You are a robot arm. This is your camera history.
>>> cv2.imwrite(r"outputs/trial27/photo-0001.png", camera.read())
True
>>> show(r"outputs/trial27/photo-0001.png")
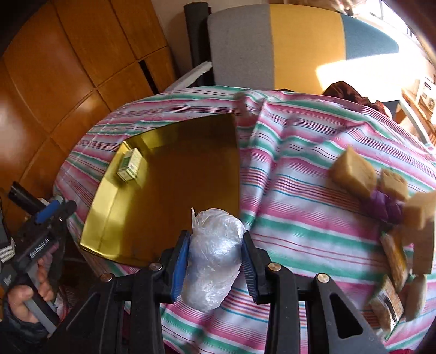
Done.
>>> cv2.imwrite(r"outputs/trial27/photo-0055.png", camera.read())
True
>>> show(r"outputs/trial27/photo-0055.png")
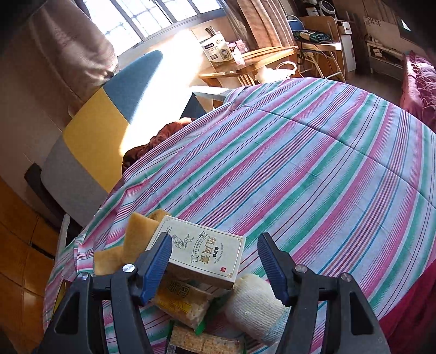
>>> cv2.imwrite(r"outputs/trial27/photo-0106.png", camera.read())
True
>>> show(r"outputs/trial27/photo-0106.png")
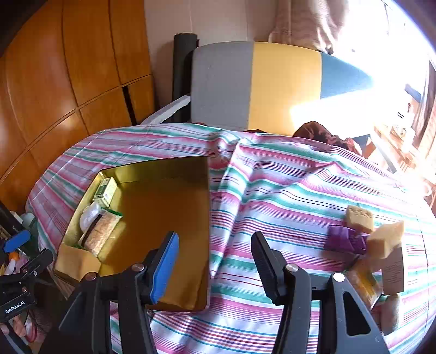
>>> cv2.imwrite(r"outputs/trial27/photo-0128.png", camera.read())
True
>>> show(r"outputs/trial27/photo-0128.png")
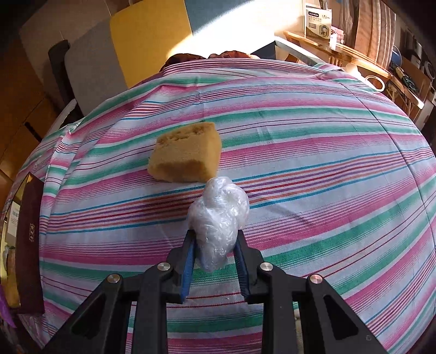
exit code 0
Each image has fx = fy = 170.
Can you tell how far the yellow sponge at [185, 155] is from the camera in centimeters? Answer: 14.0 cm
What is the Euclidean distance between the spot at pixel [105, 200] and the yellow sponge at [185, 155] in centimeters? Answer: 12.1 cm
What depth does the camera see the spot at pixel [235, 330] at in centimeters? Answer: 9.6 cm
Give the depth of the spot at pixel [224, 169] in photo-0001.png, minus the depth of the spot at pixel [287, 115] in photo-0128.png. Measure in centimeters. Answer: 9.3 cm
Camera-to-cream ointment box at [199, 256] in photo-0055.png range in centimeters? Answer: 15.6 cm
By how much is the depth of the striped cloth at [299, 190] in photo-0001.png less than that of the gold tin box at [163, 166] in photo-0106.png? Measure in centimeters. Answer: 11.5 cm
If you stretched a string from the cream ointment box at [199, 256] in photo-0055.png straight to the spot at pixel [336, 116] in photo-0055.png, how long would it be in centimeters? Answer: 36.2 cm
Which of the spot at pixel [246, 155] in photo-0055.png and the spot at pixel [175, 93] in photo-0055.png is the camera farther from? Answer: the spot at pixel [175, 93] in photo-0055.png
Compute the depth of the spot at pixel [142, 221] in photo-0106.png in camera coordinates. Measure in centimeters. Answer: 29.6 cm
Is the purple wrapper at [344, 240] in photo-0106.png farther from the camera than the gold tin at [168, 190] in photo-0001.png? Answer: nope
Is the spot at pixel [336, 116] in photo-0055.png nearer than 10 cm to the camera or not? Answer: nope
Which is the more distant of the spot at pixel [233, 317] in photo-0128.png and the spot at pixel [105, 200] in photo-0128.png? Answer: the spot at pixel [105, 200] in photo-0128.png
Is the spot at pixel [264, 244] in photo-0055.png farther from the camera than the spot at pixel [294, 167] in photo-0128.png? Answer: nope
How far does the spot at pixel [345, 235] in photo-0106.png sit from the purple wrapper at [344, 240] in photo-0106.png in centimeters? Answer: 0.7 cm
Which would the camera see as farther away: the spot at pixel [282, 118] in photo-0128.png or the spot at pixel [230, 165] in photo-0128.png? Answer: the spot at pixel [282, 118] in photo-0128.png
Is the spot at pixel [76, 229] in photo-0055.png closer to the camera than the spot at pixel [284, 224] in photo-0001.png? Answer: nope
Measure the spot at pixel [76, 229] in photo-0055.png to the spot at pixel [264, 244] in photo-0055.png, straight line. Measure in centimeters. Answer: 131.1 cm
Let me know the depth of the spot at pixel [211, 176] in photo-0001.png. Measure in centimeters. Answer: 29.2 cm
